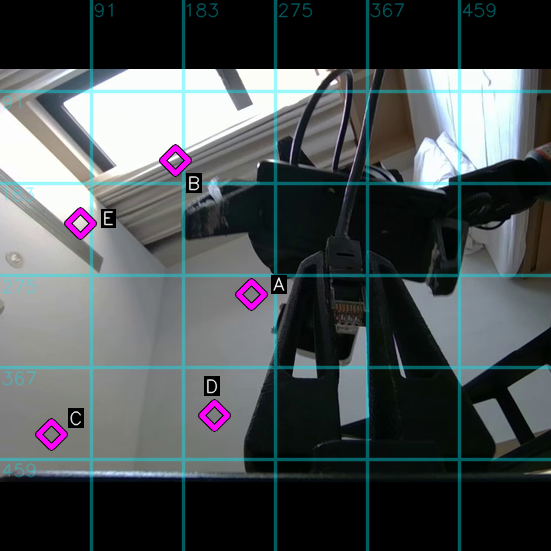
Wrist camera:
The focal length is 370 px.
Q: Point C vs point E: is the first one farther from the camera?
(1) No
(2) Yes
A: (1) No
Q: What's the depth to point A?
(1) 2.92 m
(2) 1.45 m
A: (1) 2.92 m
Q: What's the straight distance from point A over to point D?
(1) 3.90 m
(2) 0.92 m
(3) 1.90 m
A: (2) 0.92 m
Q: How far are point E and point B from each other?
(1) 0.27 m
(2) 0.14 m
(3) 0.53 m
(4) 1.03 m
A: (4) 1.03 m
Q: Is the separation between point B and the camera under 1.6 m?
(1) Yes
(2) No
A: (2) No
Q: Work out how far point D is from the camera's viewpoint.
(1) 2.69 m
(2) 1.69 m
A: (1) 2.69 m
